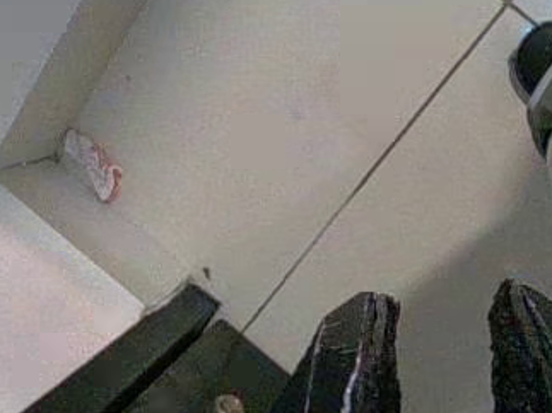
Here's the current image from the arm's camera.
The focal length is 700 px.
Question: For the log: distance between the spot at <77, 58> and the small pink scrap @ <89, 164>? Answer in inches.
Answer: 4.7 in

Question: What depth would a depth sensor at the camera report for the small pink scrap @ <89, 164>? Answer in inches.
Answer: 28.2 in

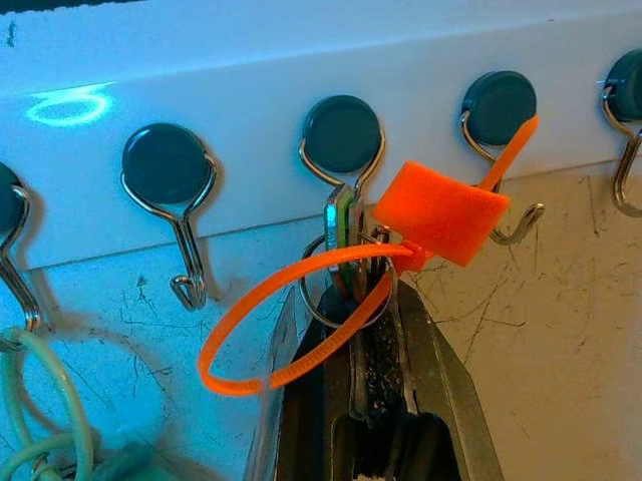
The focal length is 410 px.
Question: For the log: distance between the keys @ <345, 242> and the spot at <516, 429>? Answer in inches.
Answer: 4.8 in

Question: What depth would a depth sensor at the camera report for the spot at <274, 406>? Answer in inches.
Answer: 2.7 in

